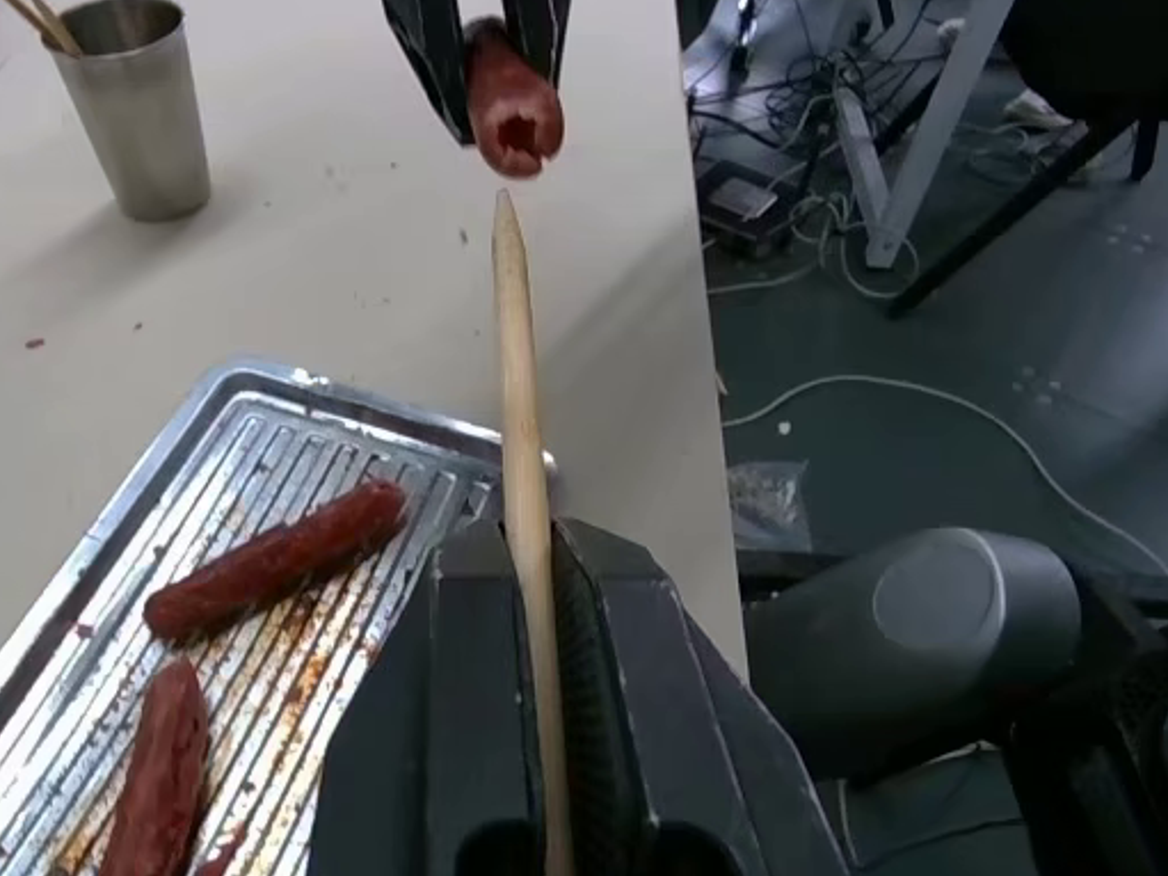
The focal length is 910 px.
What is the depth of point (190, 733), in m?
0.25
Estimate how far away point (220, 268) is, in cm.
42.3
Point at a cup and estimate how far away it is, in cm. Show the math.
Position in the image: (129, 101)
Edge pixels: (82, 119), (194, 98)
Apparent size = sqrt((194 - 82)**2 + (119 - 98)**2) = 114 px
Actual size ~ 5.0 cm
Distance = focal length * actual size / apparent size = 910 * 5.0 / 114 = 39.9 cm
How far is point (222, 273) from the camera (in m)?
0.42
